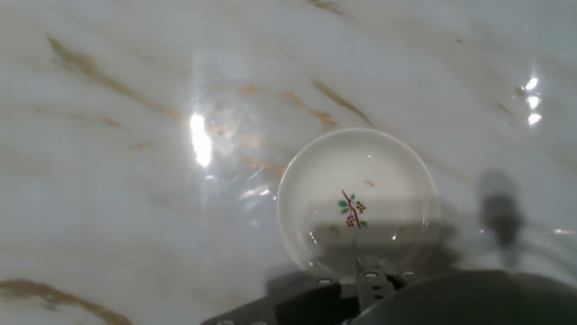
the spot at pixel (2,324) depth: 27.6 cm.
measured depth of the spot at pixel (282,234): 27.1 cm.
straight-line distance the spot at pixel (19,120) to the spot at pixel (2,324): 12.7 cm.
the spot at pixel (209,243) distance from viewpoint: 28.5 cm.
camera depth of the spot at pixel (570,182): 29.8 cm.
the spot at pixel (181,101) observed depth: 29.0 cm.
